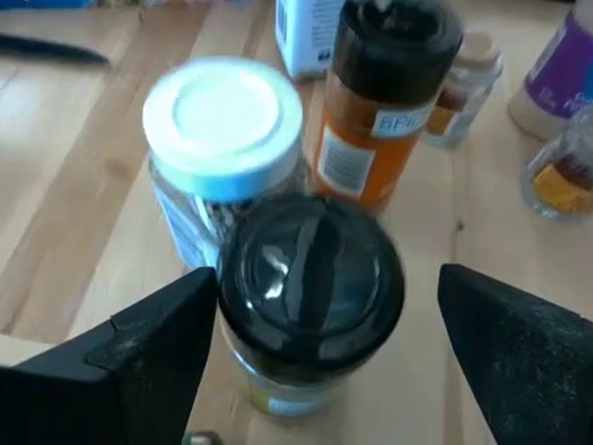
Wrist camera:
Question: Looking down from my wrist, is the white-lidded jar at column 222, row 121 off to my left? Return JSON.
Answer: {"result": true}

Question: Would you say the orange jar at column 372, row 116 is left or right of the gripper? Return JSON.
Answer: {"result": "right"}

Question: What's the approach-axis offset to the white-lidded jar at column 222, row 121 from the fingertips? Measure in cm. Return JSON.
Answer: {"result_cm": 2.1}

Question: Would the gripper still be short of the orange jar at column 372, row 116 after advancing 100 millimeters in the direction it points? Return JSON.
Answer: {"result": false}

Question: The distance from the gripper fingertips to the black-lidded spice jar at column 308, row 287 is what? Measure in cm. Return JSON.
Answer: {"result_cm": 1.8}

